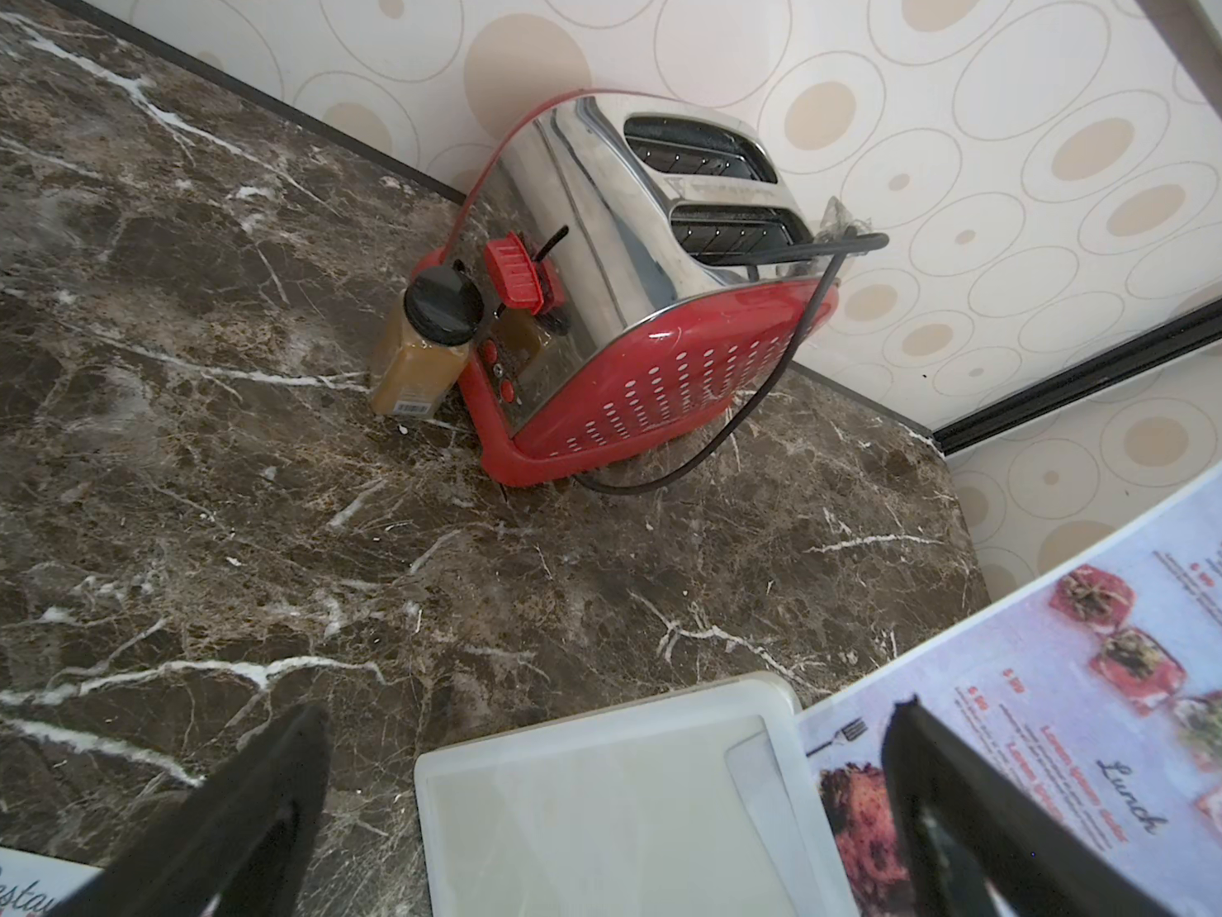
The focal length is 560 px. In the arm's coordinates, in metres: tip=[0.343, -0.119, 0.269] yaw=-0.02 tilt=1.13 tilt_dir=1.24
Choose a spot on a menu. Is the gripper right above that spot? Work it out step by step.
Menu: at (1174, 687)
Where the gripper would land: (328, 779)
Offset right in the image ≈ 0.152 m
Offset up in the image ≈ 0.013 m
Image right, in the arm's axes = (cos(yaw), sin(yaw)) = (cos(-0.02), sin(-0.02)) = (1.000, -0.020)
Image up, in the arm's axes = (-sin(yaw), cos(yaw)) = (0.020, 1.000)
Move = offset right × image right + offset up × image up = 0.152 × (1.000, -0.020) + 0.013 × (0.020, 1.000) = (0.152, 0.010) m
Goal = tip + move = (0.343, -0.119) + (0.152, 0.010) = (0.495, -0.109) m
Distance to move = √(0.152² + 0.010²) = 0.152 m
Lined up (within 0.02 m)? 0.152 ≥ 0.02, so no
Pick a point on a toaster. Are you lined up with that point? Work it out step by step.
Toaster: at (629, 206)
Where the gripper would land: (328, 779)
Offset right in the image ≈ 0.060 m
Offset up in the image ≈ 0.245 m
Image right, in the arm's axes = (cos(yaw), sin(yaw)) = (cos(-0.02), sin(-0.02)) = (1.000, -0.020)
Image up, in the arm's axes = (-sin(yaw), cos(yaw)) = (0.020, 1.000)
Move = offset right × image right + offset up × image up = 0.060 × (1.000, -0.020) + 0.245 × (0.020, 1.000) = (0.065, 0.244) m
Goal = tip + move = (0.343, -0.119) + (0.065, 0.244) = (0.408, 0.125) m
Distance to move = √(0.065² + 0.244²) = 0.253 m
Lined up (within 0.02 m)? 0.253 ≥ 0.02, so no
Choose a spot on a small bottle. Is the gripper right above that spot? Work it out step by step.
Small bottle: at (425, 347)
Where the gripper would land: (328, 779)
Offset right in the image ≈ -0.011 m (measured in the arm's xy plane; from this camera angle, the point appears right of the landing spot)
Offset up in the image ≈ 0.192 m
Image right, in the arm's axes = (cos(yaw), sin(yaw)) = (cos(-0.02), sin(-0.02)) = (1.000, -0.020)
Image up, in the arm's axes = (-sin(yaw), cos(yaw)) = (0.020, 1.000)
Move = offset right × image right + offset up × image up = -0.011 × (1.000, -0.020) + 0.192 × (0.020, 1.000) = (-0.007, 0.192) m
Goal = tip + move = (0.343, -0.119) + (-0.007, 0.192) = (0.336, 0.073) m
Distance to move = √((-0.007)² + 0.192²) = 0.192 m
Lined up (within 0.02 m)? 0.192 ≥ 0.02, so no
